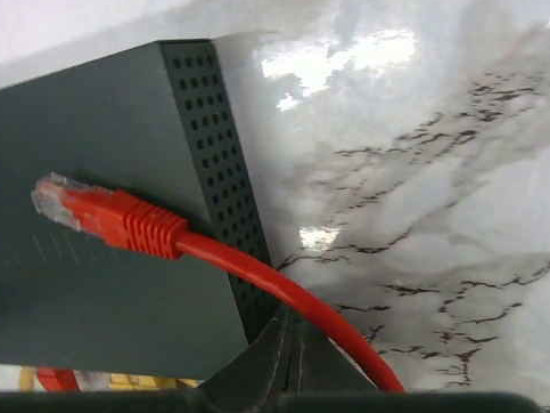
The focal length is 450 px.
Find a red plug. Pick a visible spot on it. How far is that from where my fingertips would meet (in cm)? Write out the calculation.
Where the fingertips would meet: pixel (296, 312), depth ≈ 14.9 cm
Red plug: pixel (125, 221), depth ≈ 11.6 cm
Forward = object depth − fingertip depth = 11.6 − 14.9 = -3.3 cm
Right of the fingertips ≈ -4.3 cm
Down from the fingertips ≈ -2.8 cm
Total distance = √(forward² + right² + down²) = √((-3.3)² + (-4.3)² + (-2.8)²) = 6.1 cm
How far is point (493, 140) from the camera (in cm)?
11.0
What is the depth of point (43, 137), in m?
0.126
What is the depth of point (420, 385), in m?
0.148
